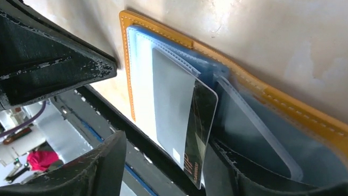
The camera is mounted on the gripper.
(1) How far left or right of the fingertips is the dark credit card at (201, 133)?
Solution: Right 0.9 inches.
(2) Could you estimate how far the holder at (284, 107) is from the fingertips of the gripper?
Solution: 3.0 inches.
